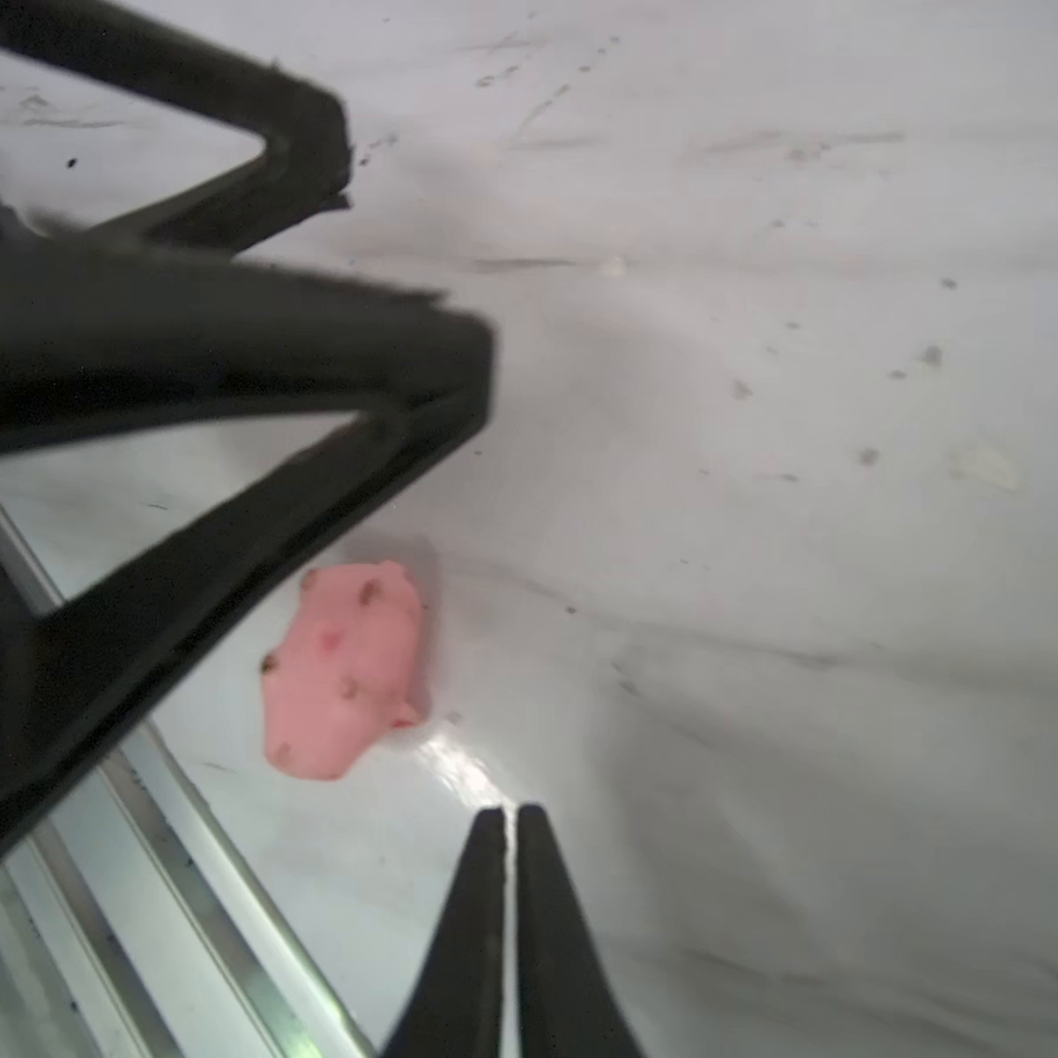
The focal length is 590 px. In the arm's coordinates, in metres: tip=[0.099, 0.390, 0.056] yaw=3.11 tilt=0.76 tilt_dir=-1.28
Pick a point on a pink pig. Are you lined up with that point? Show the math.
Pink pig: pixel (341, 666)
Where the gripper would land if lowered vertically: (554, 783)
Gap right in the picture ~ -0.041 m
Gap up in the picture ~ 0.024 m
Picture right, in the arm's axes = (cos(yaw), sin(yaw)) = (cos(3.11), sin(3.11)) = (-1.000, 0.032)
Picture up, in the arm's axes = (-sin(yaw), cos(yaw)) = (-0.032, -1.000)
Move = gap right * picture right + gap up * picture up = -0.041 * (-1.000, 0.032) + 0.024 * (-0.032, -1.000) = (0.040, -0.025) m
Target = tip + move = (0.099, 0.390) + (0.040, -0.025) = (0.139, 0.365) m
Distance to move = sqrt(0.040**2 + (-0.025)**2) = 0.047 m
Lined up (within 0.02 m)? 0.047 >= 0.02, so no
